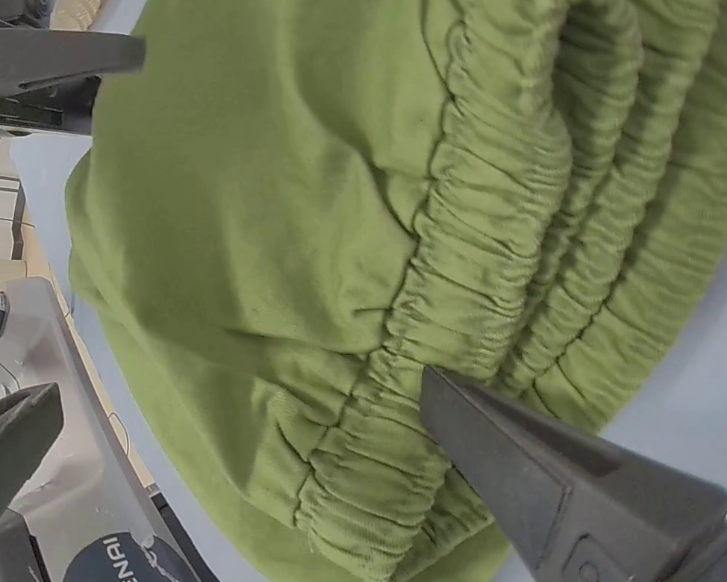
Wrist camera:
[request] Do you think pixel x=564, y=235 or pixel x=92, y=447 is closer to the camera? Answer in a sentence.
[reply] Between pixel x=564, y=235 and pixel x=92, y=447, the one more in the foreground is pixel x=564, y=235.
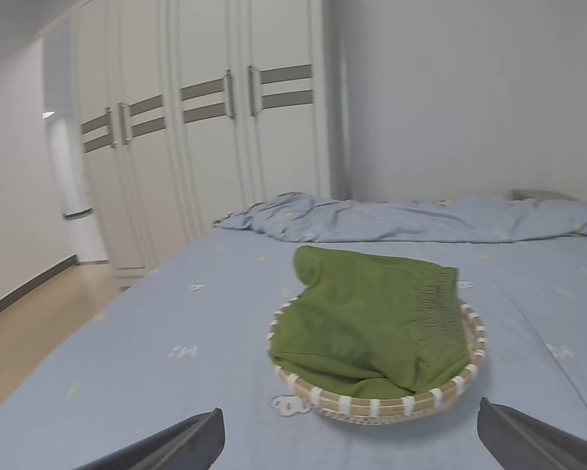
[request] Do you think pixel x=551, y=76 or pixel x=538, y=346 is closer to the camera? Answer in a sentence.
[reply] Between pixel x=551, y=76 and pixel x=538, y=346, the one more in the foreground is pixel x=538, y=346.
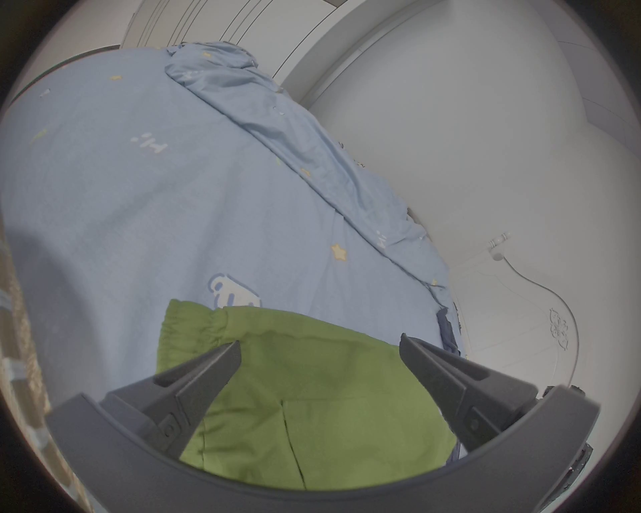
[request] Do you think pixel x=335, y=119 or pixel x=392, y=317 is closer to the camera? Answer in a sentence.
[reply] Between pixel x=335, y=119 and pixel x=392, y=317, the one more in the foreground is pixel x=392, y=317.
